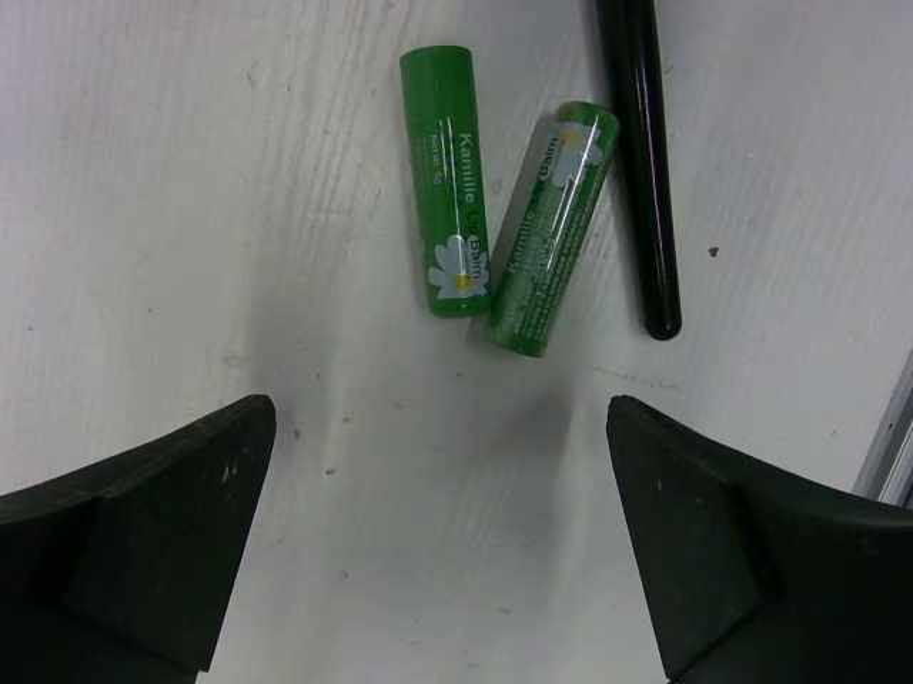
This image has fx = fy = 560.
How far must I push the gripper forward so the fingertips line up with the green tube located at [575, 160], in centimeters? About 4.6 cm.
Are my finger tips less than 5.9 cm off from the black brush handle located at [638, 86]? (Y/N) N.
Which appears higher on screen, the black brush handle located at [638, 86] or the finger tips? The black brush handle located at [638, 86].
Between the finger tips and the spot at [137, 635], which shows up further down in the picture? The spot at [137, 635].
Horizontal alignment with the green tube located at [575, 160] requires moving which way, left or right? Right.
